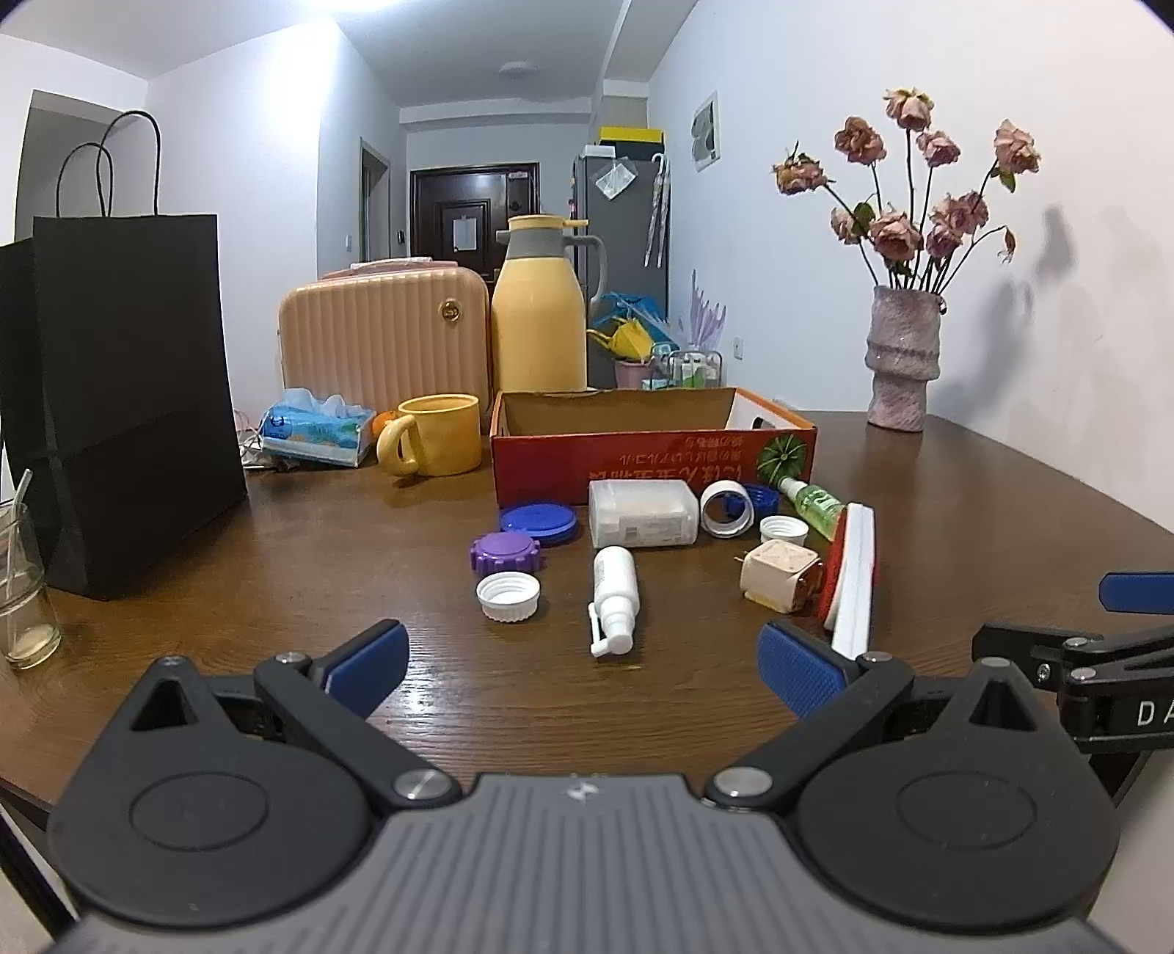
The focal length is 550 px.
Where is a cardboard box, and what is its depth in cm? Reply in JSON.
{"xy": [552, 442], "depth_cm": 49.6}
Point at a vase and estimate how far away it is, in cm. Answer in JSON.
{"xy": [907, 319], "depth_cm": 74.2}
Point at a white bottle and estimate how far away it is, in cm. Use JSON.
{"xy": [613, 610], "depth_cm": 31.8}
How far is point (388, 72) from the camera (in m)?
2.975
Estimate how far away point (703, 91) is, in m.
2.129
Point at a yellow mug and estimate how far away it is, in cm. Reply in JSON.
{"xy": [442, 425], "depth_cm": 58.7}
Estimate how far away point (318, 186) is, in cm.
237.2
